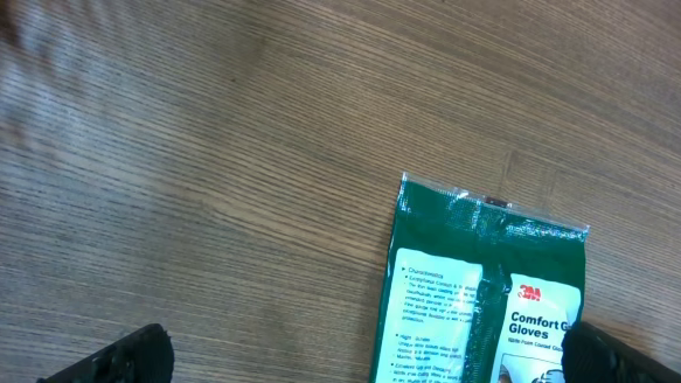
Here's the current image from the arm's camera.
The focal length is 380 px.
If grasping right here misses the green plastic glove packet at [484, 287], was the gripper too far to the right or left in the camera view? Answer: left
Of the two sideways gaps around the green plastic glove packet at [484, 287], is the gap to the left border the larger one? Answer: yes
